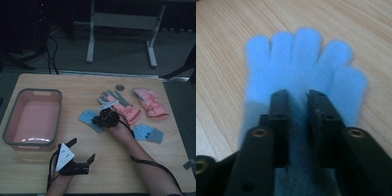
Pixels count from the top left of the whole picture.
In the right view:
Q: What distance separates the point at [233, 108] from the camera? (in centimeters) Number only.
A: 11.8
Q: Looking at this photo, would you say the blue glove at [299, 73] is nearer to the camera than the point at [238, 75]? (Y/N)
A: Y
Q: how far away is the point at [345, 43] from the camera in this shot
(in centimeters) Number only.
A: 14.0
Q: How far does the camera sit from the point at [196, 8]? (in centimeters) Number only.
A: 16.5
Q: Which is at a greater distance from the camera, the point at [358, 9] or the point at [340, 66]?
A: point at [358, 9]
